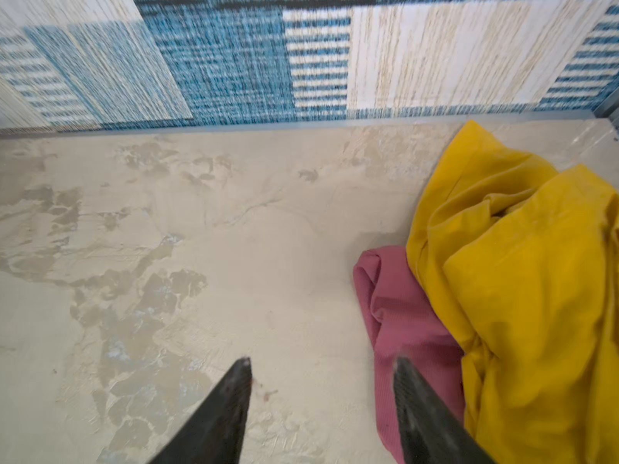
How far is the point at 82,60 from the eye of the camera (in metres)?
0.30

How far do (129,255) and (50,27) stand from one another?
23.2cm

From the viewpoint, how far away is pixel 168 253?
0.901ft

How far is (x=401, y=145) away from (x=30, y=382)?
416 mm

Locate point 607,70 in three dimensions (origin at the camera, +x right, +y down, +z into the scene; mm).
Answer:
(358, -181, 291)

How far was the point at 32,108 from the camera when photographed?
0.36 meters

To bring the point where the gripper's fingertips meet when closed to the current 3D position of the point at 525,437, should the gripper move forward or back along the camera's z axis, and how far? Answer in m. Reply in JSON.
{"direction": "forward", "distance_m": 0.034}

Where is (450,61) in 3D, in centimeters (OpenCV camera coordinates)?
(16.4, -18.5, 29.2)

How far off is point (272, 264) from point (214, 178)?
0.410 ft

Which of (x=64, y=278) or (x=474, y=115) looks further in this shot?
(x=474, y=115)

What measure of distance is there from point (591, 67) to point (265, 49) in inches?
15.03

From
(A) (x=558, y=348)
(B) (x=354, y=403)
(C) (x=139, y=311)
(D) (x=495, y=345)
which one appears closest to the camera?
(A) (x=558, y=348)

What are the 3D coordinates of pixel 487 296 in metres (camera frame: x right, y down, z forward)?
(0.110, 0.037, 0.155)

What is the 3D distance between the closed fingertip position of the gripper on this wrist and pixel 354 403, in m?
0.14

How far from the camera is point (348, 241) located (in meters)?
0.26

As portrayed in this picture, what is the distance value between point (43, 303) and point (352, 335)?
0.29 metres

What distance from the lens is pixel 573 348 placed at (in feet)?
0.42

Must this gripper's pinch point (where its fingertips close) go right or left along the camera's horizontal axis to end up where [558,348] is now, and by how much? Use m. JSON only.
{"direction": "right", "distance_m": 0.126}

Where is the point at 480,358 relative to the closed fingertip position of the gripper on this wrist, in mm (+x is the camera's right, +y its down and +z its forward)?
(108, 28, 71)

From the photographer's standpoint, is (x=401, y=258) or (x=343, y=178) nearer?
(x=401, y=258)

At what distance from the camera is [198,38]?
28.3 centimetres

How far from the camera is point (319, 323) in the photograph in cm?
23.5

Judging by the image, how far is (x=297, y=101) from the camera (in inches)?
13.52

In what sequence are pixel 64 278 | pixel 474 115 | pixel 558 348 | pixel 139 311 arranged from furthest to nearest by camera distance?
1. pixel 474 115
2. pixel 64 278
3. pixel 139 311
4. pixel 558 348

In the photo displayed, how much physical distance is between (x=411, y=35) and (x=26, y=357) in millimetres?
468

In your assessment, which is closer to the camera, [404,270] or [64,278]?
[404,270]

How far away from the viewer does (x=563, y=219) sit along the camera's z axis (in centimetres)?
15.1
